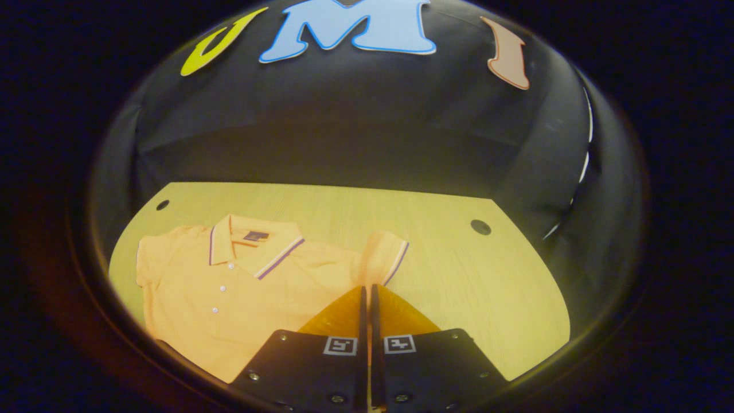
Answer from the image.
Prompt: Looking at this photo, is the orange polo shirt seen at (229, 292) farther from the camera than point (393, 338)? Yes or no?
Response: yes

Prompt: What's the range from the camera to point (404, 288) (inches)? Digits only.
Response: 8.6

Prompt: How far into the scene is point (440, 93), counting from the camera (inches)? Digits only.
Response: 10.5

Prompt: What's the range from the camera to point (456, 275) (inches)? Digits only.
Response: 9.4

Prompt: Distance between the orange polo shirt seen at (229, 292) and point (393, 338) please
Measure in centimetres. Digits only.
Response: 21.9

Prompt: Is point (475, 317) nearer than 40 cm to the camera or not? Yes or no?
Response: yes

